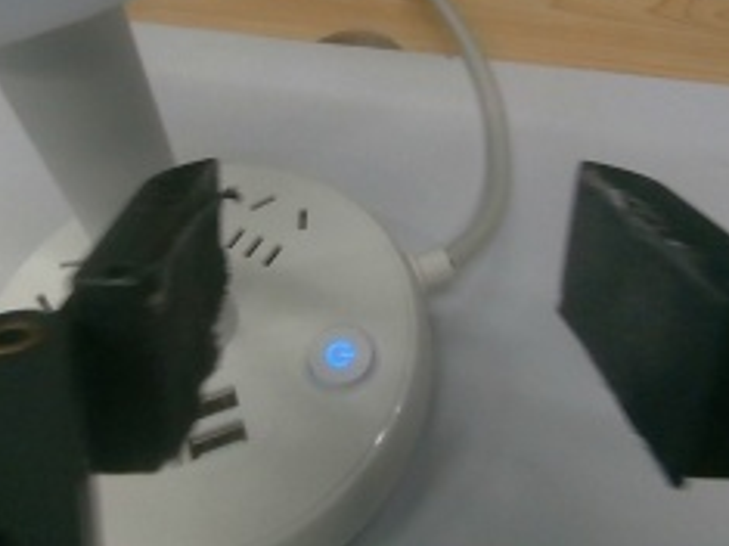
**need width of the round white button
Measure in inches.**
0.6

